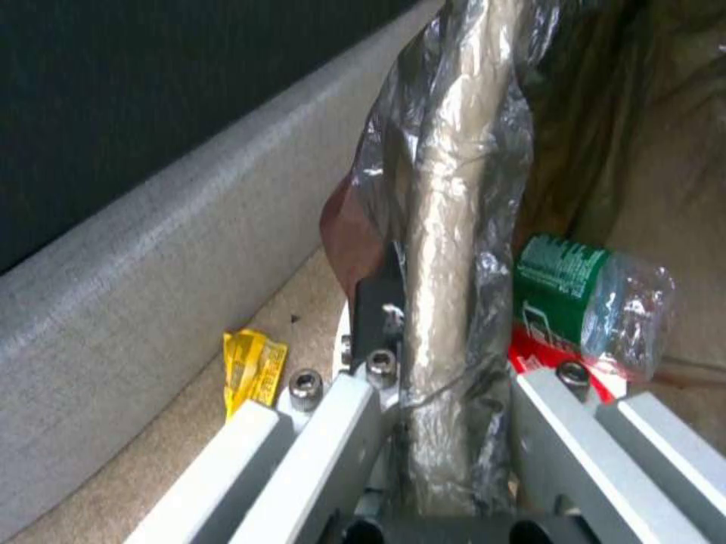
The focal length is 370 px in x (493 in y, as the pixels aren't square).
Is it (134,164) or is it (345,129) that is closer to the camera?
(134,164)

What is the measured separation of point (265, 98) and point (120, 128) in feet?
0.342

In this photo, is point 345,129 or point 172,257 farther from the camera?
point 345,129

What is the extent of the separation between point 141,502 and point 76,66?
32.2 centimetres

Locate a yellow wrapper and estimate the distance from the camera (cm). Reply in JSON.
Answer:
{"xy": [254, 366], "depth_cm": 38.9}

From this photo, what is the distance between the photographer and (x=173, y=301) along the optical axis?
0.315 meters

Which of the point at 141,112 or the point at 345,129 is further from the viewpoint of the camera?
the point at 345,129

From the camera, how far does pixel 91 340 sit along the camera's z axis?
275 mm

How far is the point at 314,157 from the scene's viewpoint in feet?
1.133

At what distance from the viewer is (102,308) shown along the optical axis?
10.50 inches

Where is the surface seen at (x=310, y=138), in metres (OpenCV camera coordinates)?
(-0.045, -0.091, 0.327)

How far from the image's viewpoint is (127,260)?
0.262 metres

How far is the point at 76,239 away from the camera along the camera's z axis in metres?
0.251

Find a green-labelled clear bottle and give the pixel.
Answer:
[590,303]

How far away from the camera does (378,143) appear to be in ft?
0.488

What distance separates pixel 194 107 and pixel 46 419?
0.221 metres

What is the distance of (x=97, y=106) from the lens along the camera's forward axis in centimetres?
21.9

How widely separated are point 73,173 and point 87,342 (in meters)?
0.099

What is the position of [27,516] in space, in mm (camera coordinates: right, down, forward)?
(-313, 170, 342)
